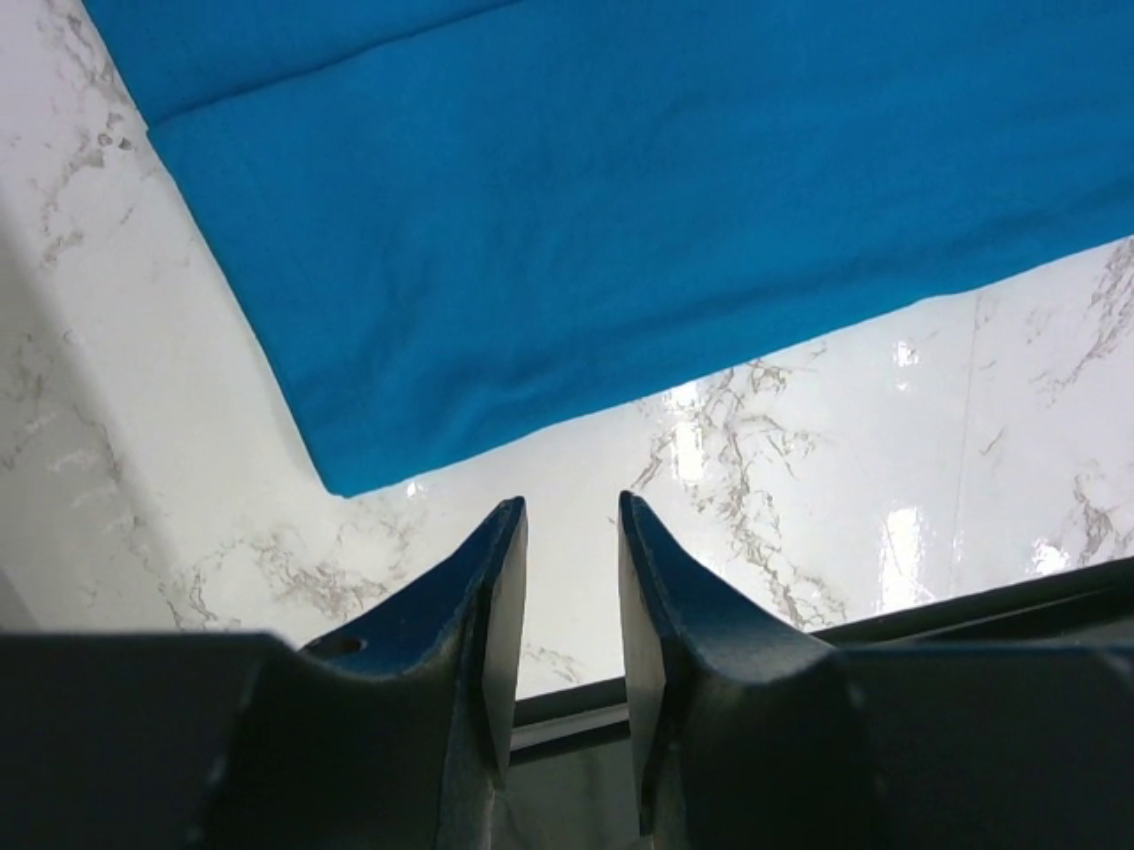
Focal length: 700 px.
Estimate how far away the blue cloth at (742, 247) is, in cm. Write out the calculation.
Real size ≈ 29.7 cm
Endpoints: (211, 247), (1087, 247)
Size in the image = 1087 - 211 = 876 px
Depth = focal length * real size / size in the image = 700 * 29.7 / 876 = 23.7 cm
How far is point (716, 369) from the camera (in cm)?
24.5
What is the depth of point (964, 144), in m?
0.230
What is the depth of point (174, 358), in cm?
22.0
